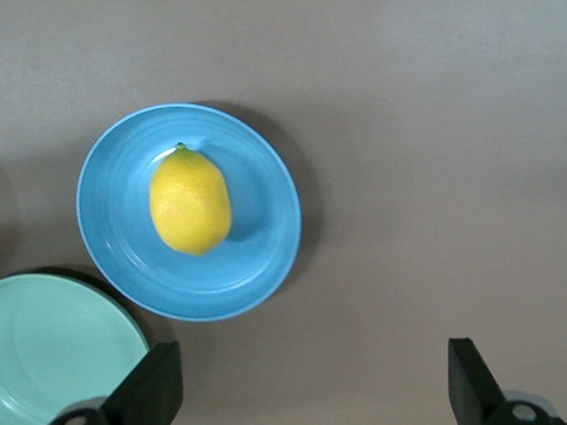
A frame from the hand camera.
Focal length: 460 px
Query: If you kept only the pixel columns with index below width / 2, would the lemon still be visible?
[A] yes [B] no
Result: [A]
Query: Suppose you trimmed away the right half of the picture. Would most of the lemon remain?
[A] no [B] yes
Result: [B]
